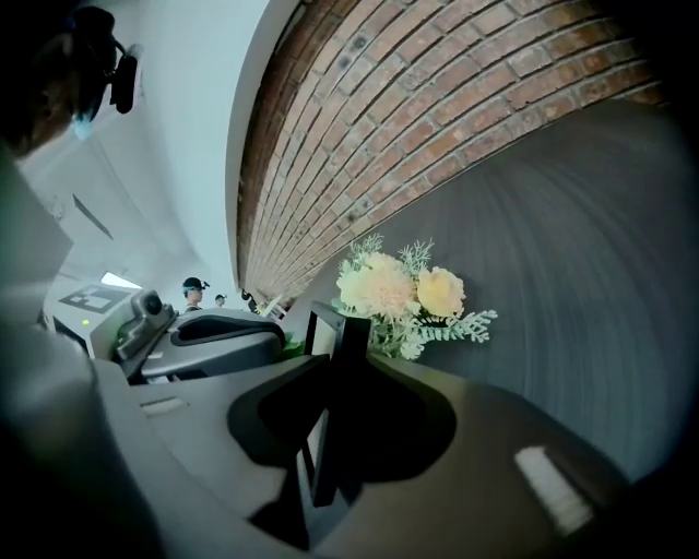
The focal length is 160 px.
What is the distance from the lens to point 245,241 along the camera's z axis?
4.532 ft

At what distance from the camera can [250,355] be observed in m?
0.091

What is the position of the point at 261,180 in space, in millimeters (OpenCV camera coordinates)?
(-430, -470, 722)

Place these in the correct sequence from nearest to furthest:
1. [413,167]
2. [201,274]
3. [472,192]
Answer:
[472,192] < [413,167] < [201,274]

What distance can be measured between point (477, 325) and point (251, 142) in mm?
938

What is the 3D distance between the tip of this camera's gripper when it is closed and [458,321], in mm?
99

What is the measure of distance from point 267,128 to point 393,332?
80.2 centimetres

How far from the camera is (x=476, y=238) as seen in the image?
173 mm

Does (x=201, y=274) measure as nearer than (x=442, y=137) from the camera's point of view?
No

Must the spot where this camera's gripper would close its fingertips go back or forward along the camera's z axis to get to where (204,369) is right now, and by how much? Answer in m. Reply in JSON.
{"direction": "back", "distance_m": 0.034}

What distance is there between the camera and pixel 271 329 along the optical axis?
108mm

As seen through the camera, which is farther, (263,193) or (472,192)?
(263,193)

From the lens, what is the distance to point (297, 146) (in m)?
0.512

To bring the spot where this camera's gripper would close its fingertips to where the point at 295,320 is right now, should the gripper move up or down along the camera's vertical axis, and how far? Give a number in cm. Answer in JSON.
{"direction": "down", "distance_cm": 10.4}

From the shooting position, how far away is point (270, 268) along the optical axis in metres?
1.522

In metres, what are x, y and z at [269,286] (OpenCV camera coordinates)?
(-1.010, 0.179, 2.046)

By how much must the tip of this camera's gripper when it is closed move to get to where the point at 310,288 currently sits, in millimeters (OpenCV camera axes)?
(-143, 14, 579)

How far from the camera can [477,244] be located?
0.166 m

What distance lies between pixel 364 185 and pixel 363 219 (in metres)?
0.141

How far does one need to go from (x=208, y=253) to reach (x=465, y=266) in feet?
9.798

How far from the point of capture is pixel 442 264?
0.194 meters

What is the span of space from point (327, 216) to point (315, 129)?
351 millimetres

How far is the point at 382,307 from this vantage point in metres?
0.146

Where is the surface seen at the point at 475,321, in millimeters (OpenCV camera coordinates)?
(93, 35, 98)

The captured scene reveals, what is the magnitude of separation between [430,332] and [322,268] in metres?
0.726

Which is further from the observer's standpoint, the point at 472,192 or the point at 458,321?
the point at 472,192

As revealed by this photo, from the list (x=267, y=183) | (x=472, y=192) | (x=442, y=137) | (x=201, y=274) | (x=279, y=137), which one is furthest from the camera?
(x=201, y=274)
